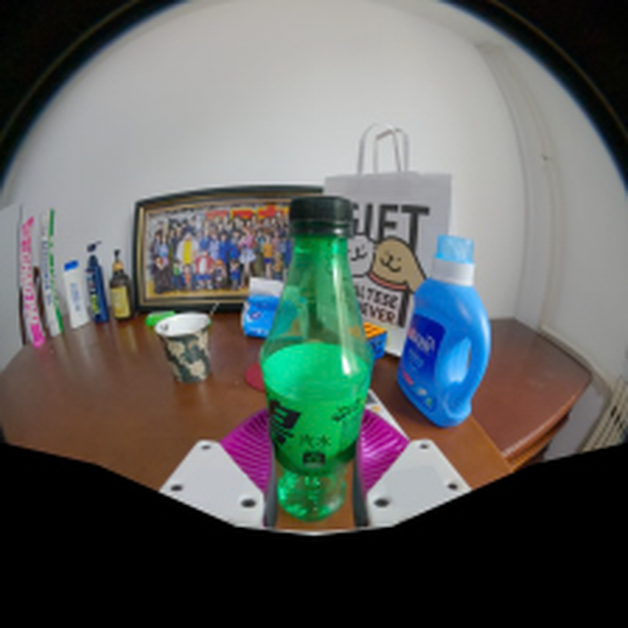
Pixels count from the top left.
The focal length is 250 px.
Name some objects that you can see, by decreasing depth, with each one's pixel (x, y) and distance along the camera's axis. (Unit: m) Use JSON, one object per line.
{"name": "framed group photo", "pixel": [197, 248], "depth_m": 0.623}
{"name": "blue tissue pack", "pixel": [259, 309], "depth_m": 0.524}
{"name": "brown bottle", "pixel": [119, 287], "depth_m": 0.523}
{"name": "white gift bag", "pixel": [399, 217], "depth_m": 0.397}
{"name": "camouflage paper cup", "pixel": [183, 337], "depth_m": 0.317}
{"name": "blue detergent bottle", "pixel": [447, 351], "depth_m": 0.276}

